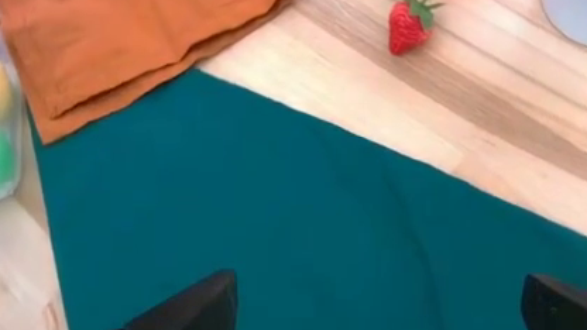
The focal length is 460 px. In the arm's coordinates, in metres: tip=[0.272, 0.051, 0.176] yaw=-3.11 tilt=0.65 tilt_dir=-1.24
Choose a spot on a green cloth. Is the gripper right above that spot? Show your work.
Green cloth: pixel (350, 281)
Spot straight below the gripper: (414, 317)
Gap right in the picture ≈ -0.039 m
Gap up in the picture ≈ 0.022 m
Picture right, in the arm's axes = (cos(yaw), sin(yaw)) = (cos(-3.11), sin(-3.11)) = (-1.000, -0.032)
Picture up, in the arm's axes = (-sin(yaw), cos(yaw)) = (0.032, -1.000)
Move = gap right · picture right + gap up · picture up = -0.039 · (-1.000, -0.032) + 0.022 · (0.032, -1.000) = (0.040, -0.021) m
Goal = tip + move = (0.272, 0.051) + (0.040, -0.021) = (0.312, 0.030) m
Distance to move = √(0.040² + (-0.021)²) = 0.045 m
Lined up (within 0.02 m)? 0.045 ≥ 0.02, so no
